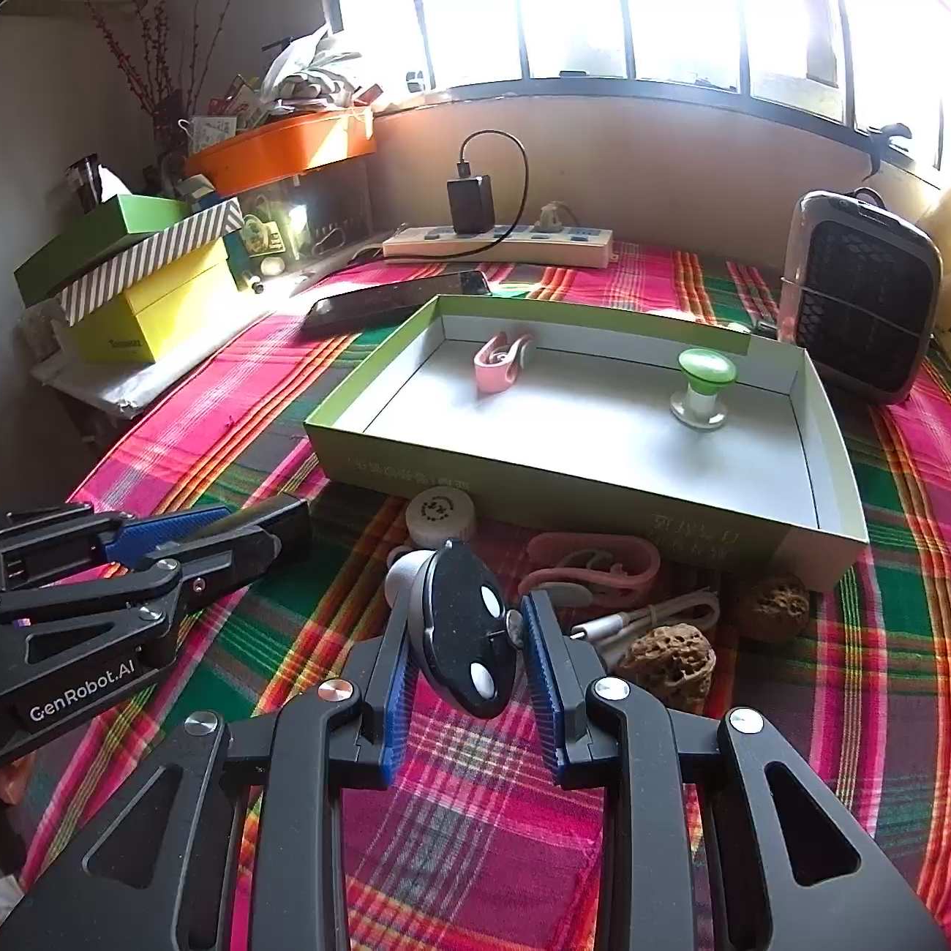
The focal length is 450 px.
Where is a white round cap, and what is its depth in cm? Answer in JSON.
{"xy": [439, 513], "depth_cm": 16.9}
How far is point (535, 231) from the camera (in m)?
0.420
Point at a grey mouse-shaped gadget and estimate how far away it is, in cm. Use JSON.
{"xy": [462, 630], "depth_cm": 9.8}
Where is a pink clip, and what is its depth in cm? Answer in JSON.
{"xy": [497, 359], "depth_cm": 24.9}
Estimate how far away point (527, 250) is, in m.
0.405
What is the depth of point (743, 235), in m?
0.401
